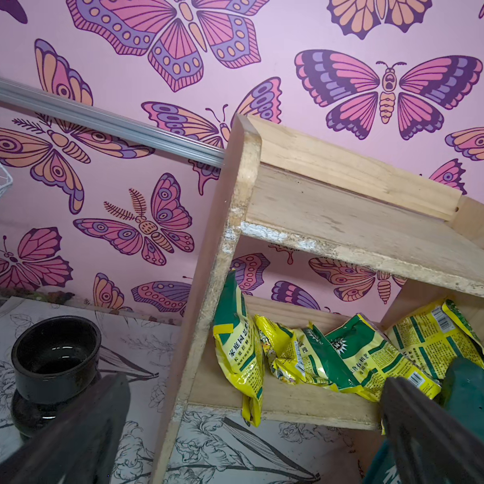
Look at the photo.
The side-to-side move that centers the gripper on the yellow fertilizer bag at pixel (435, 336) is 265 mm to the right.
To be level with the yellow fertilizer bag at pixel (435, 336), the gripper must still advance 230 mm.
